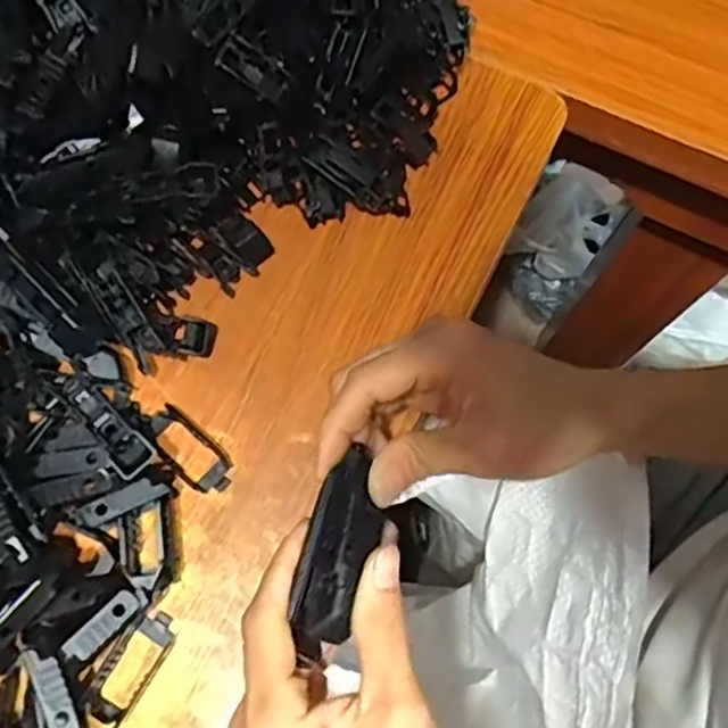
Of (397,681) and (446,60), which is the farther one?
(446,60)

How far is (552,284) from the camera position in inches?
39.52

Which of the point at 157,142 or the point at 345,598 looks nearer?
the point at 345,598

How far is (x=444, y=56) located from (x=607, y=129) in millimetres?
111

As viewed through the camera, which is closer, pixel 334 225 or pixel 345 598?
pixel 345 598

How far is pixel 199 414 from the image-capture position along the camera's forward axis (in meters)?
0.387

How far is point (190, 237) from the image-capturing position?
15.85 inches

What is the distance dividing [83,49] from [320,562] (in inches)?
11.17

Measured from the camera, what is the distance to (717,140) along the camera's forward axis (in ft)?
1.430

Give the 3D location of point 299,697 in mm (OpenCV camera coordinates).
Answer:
(-22, 112, 251)

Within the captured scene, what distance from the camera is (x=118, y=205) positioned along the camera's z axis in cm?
37.7

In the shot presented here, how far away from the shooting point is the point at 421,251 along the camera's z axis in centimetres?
41.4

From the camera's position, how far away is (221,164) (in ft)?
1.332

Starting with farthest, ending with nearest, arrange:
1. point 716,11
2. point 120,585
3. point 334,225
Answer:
point 716,11, point 334,225, point 120,585

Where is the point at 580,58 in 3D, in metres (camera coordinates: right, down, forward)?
(0.131, -0.185, 0.452)

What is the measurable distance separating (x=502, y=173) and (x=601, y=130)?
80mm

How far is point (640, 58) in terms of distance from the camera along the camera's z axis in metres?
0.454

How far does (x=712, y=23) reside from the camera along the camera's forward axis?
464mm

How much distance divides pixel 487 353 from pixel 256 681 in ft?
0.472

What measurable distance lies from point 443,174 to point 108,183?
18.3 cm

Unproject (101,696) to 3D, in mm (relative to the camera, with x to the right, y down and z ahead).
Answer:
(-122, 155, 348)

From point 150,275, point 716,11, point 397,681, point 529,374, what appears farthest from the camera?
point 716,11

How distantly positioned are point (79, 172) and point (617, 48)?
325 millimetres
